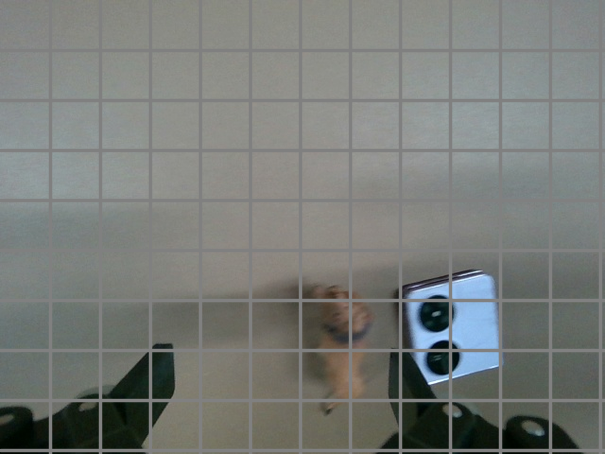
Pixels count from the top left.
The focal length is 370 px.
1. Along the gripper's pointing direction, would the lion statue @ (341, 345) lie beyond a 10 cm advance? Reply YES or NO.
NO.
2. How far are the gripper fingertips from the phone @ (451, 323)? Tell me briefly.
The phone @ (451, 323) is 18.5 cm away.
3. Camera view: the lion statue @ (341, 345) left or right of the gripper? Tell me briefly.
My answer: right.
